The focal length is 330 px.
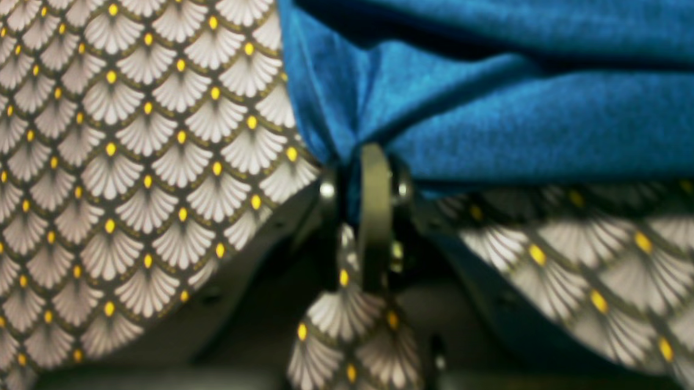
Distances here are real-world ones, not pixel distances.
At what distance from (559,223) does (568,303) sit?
31mm

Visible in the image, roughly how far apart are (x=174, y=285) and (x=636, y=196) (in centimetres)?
21.0

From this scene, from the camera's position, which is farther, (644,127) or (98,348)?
(98,348)

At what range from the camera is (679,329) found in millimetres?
116

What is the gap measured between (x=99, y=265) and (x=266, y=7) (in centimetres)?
16.4

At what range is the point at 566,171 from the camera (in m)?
0.120

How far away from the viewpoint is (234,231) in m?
0.165

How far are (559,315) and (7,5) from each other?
0.372m

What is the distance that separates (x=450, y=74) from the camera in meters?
0.128

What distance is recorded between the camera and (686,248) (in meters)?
0.120

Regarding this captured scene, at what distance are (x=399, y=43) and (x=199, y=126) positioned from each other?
11.1 centimetres

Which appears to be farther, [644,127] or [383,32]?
[383,32]

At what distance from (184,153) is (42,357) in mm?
134

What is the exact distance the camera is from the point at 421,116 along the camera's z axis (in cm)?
12.8

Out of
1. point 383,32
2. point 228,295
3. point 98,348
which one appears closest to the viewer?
point 228,295

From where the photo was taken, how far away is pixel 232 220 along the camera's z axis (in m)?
0.166

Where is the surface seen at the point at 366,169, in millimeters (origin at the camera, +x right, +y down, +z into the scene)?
(6, -8, 99)

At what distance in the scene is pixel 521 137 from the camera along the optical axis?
0.397ft

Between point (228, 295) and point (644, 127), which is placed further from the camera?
point (644, 127)

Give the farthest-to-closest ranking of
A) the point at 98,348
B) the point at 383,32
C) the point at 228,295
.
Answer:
1. the point at 98,348
2. the point at 383,32
3. the point at 228,295

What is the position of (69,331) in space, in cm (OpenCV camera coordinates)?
(-14.6, 7.2, 17.8)

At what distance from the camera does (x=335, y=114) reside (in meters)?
0.123

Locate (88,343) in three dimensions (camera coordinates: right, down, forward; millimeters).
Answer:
(-133, 77, 174)
